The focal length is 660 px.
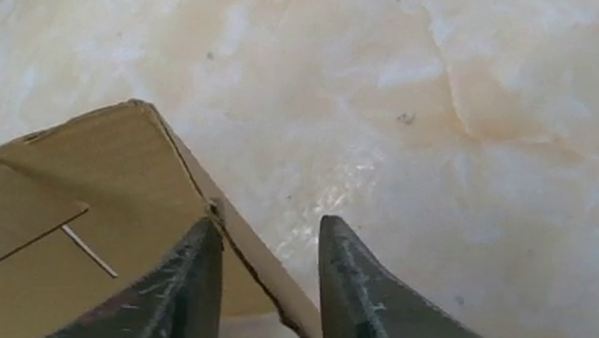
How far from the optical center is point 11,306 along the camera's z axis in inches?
8.20

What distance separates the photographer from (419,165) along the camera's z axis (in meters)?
0.228

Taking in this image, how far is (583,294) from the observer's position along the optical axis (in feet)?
0.631

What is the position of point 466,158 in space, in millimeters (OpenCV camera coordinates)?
(56, -4, 221)

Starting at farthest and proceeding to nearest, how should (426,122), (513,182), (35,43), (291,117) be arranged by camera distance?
(35,43)
(291,117)
(426,122)
(513,182)

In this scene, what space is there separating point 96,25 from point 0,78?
74 millimetres

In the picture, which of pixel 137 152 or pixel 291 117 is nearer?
pixel 137 152

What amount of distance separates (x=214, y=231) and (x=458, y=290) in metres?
0.106

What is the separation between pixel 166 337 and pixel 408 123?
6.49 inches

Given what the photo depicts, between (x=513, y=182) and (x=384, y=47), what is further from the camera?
(x=384, y=47)

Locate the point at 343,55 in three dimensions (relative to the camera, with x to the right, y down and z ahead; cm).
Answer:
(1.7, -4.5, 25.7)

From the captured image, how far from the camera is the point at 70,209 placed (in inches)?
7.22

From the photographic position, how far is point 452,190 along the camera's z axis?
0.722 ft

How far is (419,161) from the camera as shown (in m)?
0.229

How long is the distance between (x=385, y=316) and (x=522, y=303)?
0.408 feet

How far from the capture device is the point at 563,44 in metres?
0.215

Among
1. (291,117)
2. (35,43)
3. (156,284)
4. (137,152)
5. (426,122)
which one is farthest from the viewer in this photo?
(35,43)

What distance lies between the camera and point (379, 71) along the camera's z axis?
24.6 cm

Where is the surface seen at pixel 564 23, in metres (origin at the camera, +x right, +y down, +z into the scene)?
(0.088, -0.048, 0.217)

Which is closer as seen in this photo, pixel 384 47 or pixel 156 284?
pixel 156 284

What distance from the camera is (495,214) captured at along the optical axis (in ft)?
0.693

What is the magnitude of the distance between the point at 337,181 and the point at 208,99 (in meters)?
0.077

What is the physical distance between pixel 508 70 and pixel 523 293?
74 mm
